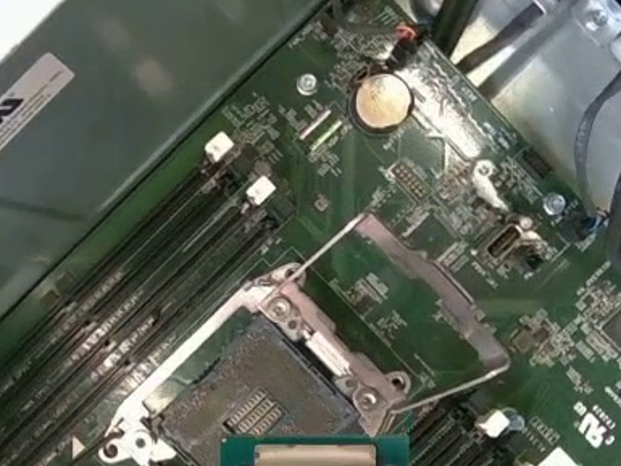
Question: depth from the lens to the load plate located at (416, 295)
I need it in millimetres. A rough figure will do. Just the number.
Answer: 240

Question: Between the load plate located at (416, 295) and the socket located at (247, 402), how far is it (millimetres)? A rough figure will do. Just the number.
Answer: 74

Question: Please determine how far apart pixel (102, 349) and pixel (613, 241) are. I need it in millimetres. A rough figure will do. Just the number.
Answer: 183

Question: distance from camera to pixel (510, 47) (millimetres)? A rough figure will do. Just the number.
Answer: 262

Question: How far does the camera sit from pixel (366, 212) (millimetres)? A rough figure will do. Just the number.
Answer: 243

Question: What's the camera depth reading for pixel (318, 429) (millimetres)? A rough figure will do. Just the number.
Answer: 232

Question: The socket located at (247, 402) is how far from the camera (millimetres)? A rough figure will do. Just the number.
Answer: 232

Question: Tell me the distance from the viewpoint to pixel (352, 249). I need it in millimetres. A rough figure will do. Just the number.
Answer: 239

